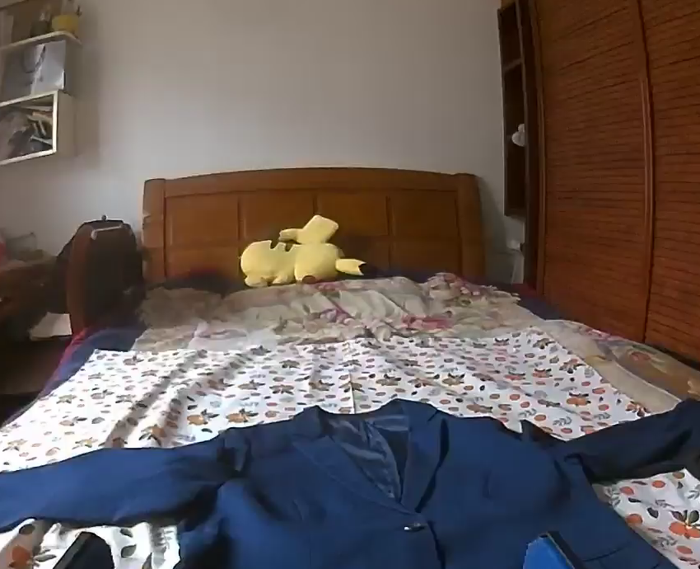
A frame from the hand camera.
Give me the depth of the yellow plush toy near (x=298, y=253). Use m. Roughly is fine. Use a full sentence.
The distance between the camera and the yellow plush toy near (x=298, y=253) comes out to 2.0 m.
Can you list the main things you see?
Bed, headboard, jacket, printed cloth, soft toy, wardrobe, wall shelves.
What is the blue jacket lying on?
The blue jacket is lying on a white cloth with a fruit and leaf print, spread over the bed.
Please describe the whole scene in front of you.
I'm looking across a bed in a bedroom, with a garment spread out at the near end and patterned bedding beyond it. A plush toy rests by the headboard against a plain pale wall. There are shelves on the left and a tall wooden wardrobe on the right.
